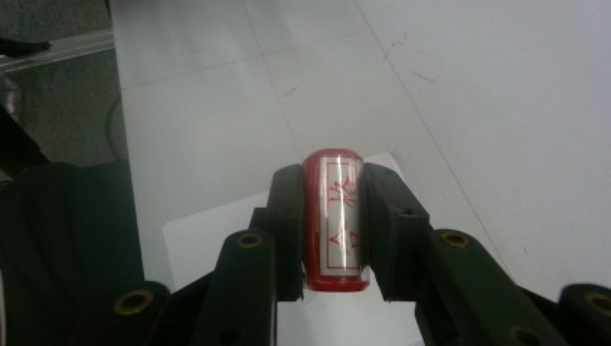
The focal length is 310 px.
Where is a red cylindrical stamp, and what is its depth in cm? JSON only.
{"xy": [333, 254], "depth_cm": 9.0}
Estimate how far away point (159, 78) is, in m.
0.229
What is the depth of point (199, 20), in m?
0.252
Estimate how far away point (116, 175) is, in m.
0.335
